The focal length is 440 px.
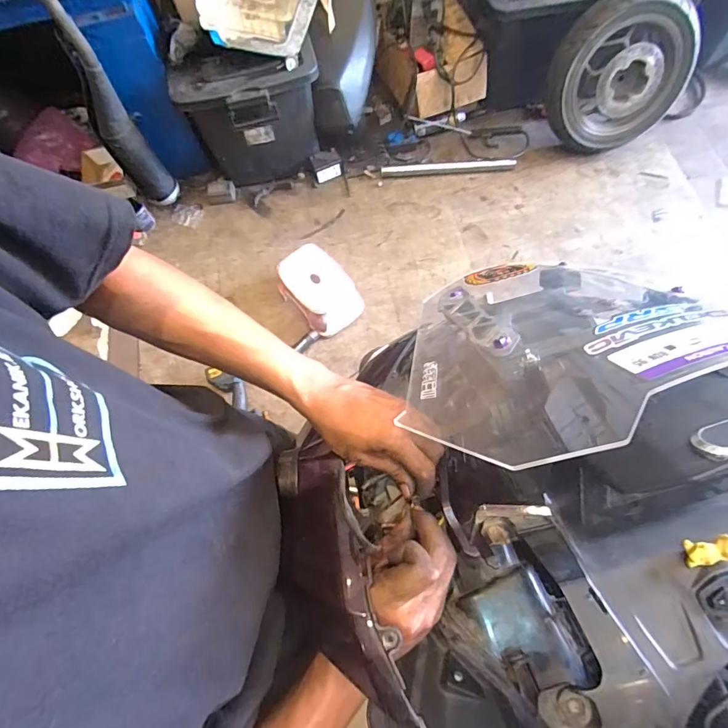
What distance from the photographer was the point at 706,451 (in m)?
0.223

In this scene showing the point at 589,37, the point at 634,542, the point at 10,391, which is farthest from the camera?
the point at 589,37

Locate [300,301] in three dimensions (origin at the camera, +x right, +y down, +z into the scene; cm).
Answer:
(-21.8, -21.5, 151.5)

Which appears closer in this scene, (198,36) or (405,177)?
(198,36)

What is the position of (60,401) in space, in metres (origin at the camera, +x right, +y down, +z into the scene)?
(-0.152, 0.019, 0.220)

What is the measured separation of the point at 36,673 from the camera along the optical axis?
0.584 feet

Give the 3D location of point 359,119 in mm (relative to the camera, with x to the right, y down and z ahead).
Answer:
(-18, -961, 1731)

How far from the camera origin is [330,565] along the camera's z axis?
0.326 meters

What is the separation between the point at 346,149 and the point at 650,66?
1108mm

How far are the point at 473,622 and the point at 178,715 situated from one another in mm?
216

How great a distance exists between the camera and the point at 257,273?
1.792 m

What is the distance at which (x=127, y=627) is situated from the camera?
0.740ft

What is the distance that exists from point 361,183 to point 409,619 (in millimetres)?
1775

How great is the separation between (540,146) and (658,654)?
196.4cm

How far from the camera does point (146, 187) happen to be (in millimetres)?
1790

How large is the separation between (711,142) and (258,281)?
1.958m

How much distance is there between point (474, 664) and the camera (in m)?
0.321

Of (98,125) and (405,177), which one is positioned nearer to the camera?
(98,125)

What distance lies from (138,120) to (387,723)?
6.529ft

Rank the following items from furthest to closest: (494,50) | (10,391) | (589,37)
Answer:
(494,50)
(589,37)
(10,391)

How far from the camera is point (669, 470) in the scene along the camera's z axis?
22.8 cm

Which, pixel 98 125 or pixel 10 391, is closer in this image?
pixel 10 391

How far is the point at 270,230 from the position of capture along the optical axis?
178.6 cm
